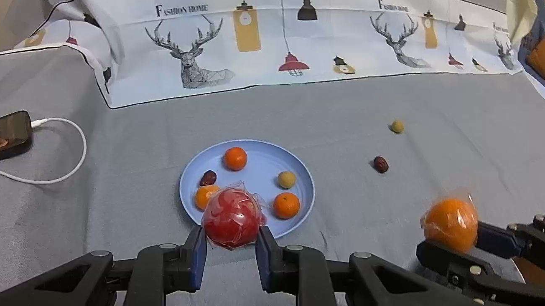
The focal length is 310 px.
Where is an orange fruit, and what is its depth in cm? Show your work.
Pixel: (286, 204)
Opposite edges: (273, 205), (299, 205)
Size in pixels = 299 − 273 = 26 px
Actual size ≈ 3.7 cm
Depth = focal length × actual size / size in pixels = 310 × 3.7 / 26 = 44.1 cm
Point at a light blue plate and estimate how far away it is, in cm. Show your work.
Pixel: (268, 159)
Opposite edges: (182, 173), (314, 198)
Size in pixels = √((314 − 182)² + (198 − 173)²) = 134 px
Actual size ≈ 20.2 cm
Depth = focal length × actual size / size in pixels = 310 × 20.2 / 134 = 46.7 cm
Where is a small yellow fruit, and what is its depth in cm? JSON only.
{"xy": [286, 179], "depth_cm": 47.1}
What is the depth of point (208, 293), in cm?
36.0
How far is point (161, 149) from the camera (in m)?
0.548
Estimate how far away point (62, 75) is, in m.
0.456
